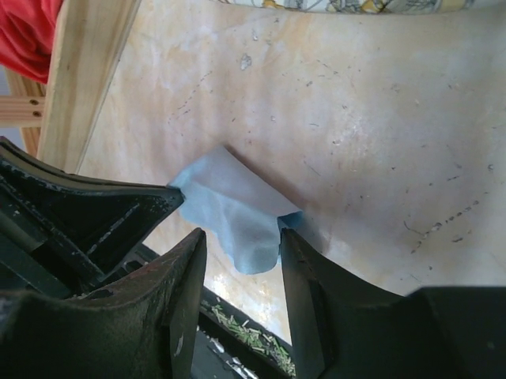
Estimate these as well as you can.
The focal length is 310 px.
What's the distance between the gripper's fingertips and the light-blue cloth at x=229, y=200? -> 0.032 meters
